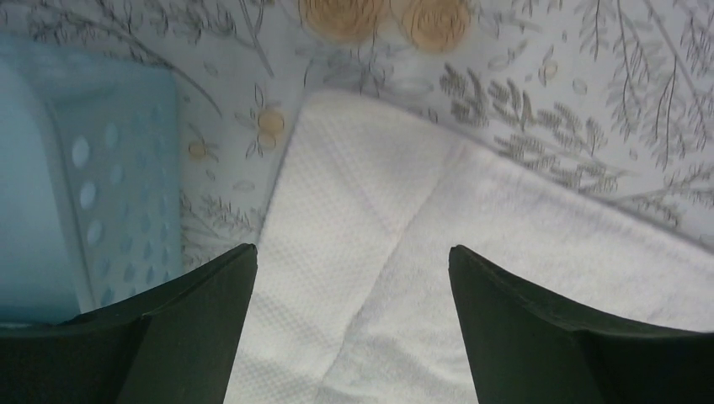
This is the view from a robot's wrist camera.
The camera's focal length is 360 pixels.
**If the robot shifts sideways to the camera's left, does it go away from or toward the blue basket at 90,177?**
Toward.

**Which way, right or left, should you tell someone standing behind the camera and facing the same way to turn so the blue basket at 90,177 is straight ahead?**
Left.

